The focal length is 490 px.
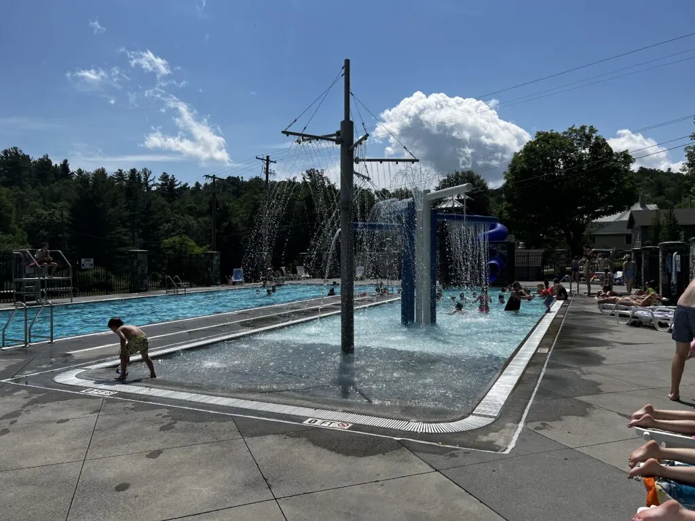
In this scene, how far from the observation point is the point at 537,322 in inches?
547

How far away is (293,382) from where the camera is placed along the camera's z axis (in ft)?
25.0

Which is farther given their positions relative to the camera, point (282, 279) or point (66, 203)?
point (66, 203)

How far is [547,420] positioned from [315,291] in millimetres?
24759

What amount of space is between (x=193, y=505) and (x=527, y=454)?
2.84 metres

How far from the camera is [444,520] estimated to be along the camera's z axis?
3301mm

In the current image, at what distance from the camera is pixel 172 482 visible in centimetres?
391

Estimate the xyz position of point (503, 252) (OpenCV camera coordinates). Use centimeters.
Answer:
(1021, -55, 3166)

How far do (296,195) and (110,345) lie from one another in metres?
40.7

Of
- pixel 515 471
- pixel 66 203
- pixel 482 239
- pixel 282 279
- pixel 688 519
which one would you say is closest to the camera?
pixel 688 519

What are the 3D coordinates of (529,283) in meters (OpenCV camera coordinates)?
(12.00, 1.54, 31.95)

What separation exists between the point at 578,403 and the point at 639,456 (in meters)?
3.12

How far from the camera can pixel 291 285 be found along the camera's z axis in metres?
34.3

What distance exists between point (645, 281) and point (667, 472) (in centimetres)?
1935

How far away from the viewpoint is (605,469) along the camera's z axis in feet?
13.1

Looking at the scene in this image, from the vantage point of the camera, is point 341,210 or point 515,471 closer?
point 515,471

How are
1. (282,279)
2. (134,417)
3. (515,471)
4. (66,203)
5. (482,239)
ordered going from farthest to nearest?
1. (66,203)
2. (282,279)
3. (482,239)
4. (134,417)
5. (515,471)

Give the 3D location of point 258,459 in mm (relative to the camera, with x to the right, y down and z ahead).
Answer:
(-798, 1780, 4336)

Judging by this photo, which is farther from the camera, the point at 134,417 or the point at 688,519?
the point at 134,417

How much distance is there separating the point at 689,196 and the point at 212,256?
37468mm

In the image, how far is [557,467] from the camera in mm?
4039

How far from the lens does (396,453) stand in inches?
175

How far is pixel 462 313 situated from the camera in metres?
17.2
